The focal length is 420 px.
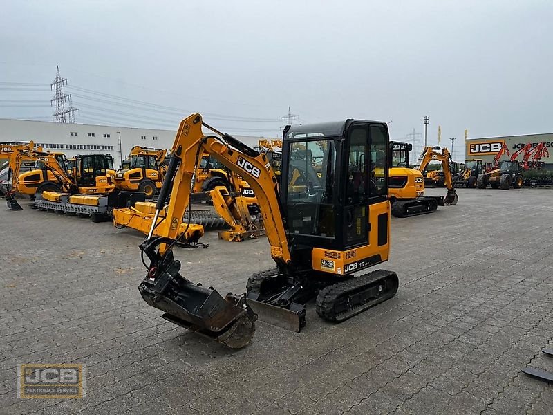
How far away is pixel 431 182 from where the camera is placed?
3122 cm

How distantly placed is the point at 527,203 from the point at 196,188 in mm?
15192

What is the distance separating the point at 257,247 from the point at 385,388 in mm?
6328

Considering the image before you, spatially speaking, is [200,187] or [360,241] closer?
[360,241]

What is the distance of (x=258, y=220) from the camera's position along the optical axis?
445 inches

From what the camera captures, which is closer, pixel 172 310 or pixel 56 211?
pixel 172 310

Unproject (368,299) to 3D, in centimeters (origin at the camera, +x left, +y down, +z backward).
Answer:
(-124, 123, -558)

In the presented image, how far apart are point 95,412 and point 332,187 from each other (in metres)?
3.37

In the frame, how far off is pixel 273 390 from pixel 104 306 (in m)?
3.24

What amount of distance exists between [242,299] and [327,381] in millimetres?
1232

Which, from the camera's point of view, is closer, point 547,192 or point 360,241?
point 360,241

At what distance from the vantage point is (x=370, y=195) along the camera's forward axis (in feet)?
18.1

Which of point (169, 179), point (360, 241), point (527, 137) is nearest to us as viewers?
point (169, 179)

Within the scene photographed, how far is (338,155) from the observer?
5.04m

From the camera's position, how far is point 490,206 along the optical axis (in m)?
18.1

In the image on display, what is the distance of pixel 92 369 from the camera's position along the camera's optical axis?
402cm

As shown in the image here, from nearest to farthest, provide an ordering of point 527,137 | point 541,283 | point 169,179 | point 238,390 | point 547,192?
1. point 238,390
2. point 169,179
3. point 541,283
4. point 547,192
5. point 527,137

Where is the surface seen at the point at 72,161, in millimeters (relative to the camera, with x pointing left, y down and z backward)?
(10391, -2346, -21266)

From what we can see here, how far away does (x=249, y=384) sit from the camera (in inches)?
145

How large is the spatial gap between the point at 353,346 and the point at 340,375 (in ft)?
2.15

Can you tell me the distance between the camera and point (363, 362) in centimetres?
410

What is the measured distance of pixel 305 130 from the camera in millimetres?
5469

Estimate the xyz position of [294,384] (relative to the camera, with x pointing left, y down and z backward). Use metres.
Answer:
(-0.16, 1.57, -3.70)
